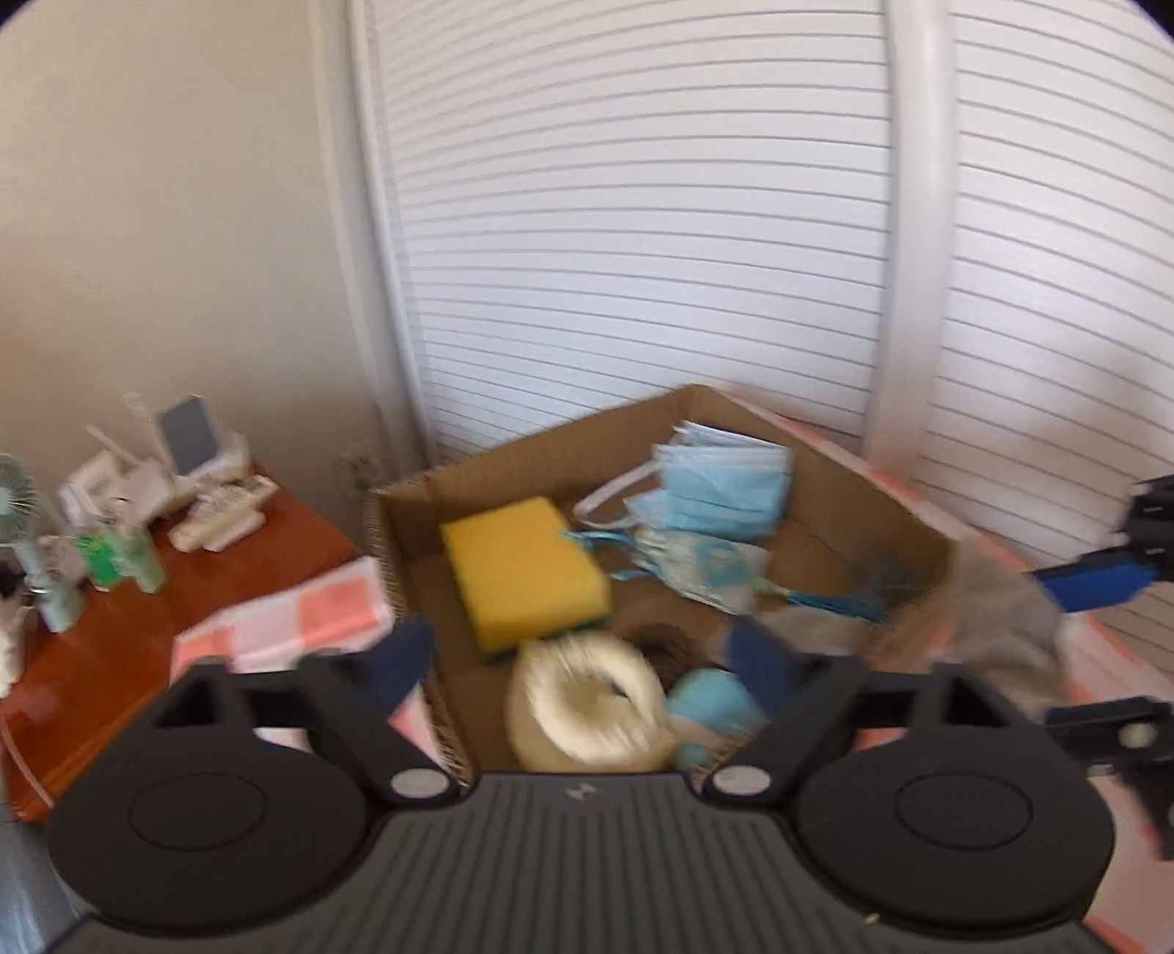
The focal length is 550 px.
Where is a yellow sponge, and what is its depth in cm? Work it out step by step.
Location: (527, 581)
Edges: (461, 592), (584, 551)
Apparent size = √((584 - 461)² + (592 - 551)²) = 130 px
True size ≈ 6.8 cm
Distance from the camera = focal length × true size / apparent size = 550 × 6.8 / 130 = 28.8 cm
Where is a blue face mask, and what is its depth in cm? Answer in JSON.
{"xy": [723, 485], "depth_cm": 32.4}
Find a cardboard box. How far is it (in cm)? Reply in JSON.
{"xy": [841, 521], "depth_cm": 30.0}
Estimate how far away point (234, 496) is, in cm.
53.2
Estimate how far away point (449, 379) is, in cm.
85.5
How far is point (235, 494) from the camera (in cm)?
53.6
